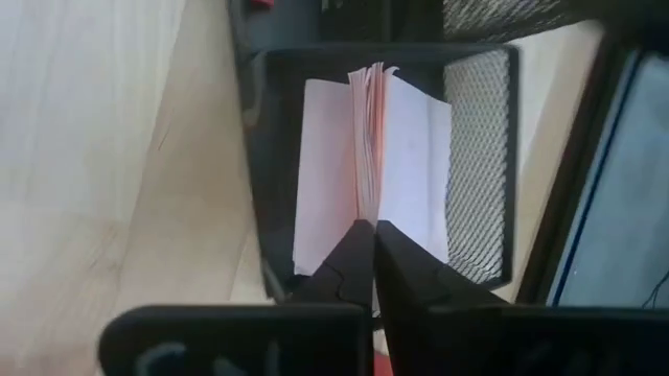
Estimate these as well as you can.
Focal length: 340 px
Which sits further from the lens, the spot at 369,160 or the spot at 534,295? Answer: The spot at 534,295
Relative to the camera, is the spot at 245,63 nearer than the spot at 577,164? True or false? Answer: True
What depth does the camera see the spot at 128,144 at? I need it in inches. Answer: 5 inches
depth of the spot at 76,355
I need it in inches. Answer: 5 inches
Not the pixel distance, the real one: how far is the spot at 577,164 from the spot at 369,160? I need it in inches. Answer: 8 inches
